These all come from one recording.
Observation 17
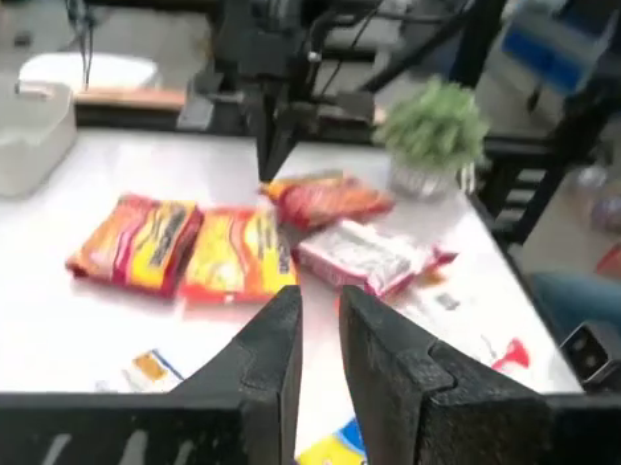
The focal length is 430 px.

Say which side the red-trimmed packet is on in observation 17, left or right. left
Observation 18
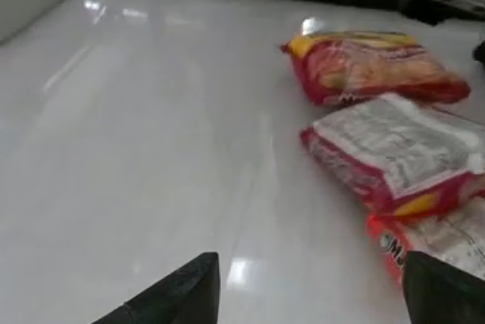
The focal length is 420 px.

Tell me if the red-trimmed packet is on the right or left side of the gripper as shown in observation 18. right
